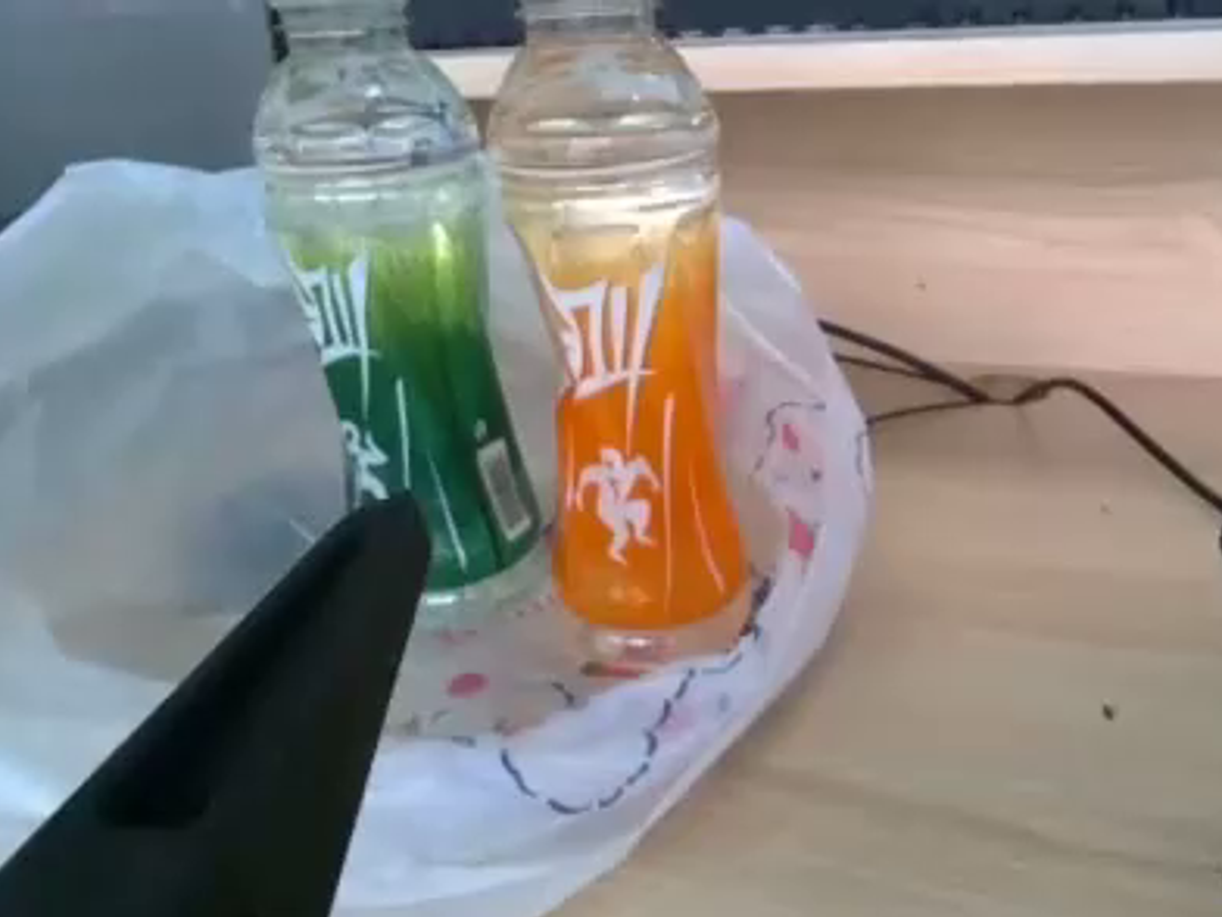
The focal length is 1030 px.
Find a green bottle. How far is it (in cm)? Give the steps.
Pixel: (406, 344)
Endpoints: (309, 324), (487, 294)
Size in pixels = √((487 − 309)² + (324 − 294)²) = 181 px
Physical size ≈ 5.7 cm
Distance = focal length × physical size / size in pixels = 1030 × 5.7 / 181 = 32.4 cm
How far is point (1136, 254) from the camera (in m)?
0.566
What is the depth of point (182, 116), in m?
0.504
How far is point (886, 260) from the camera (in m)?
0.600
